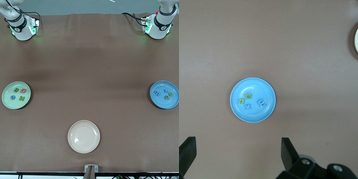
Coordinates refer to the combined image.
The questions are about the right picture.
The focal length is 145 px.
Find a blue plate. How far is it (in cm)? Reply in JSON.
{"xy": [254, 114], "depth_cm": 65.6}
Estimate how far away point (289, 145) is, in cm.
12.9
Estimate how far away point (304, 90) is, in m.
0.658
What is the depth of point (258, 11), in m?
0.627
